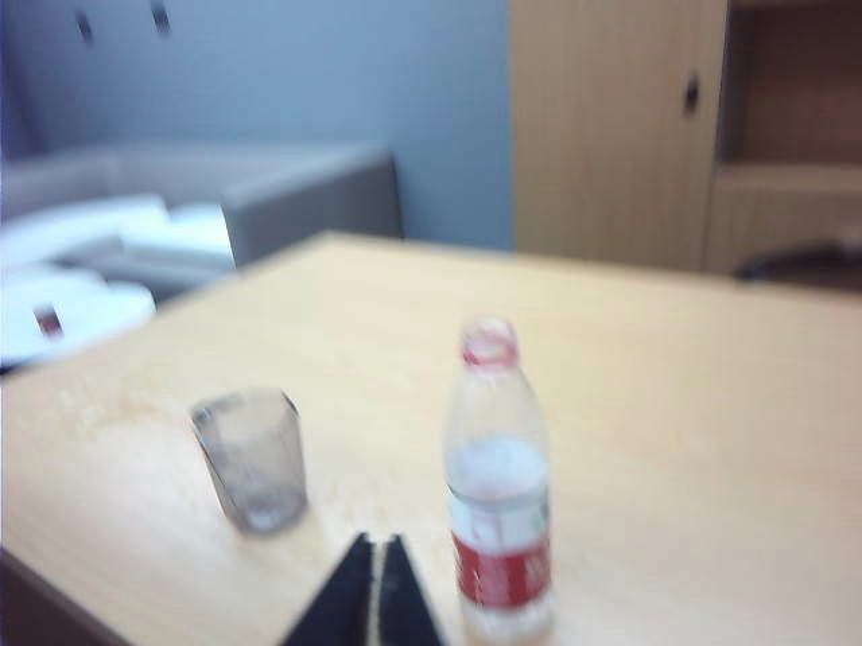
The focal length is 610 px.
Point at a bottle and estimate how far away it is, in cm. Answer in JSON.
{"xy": [494, 450], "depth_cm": 34.7}
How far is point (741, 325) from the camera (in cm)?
78.5
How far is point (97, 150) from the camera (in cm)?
326.6
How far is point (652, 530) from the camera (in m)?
0.490
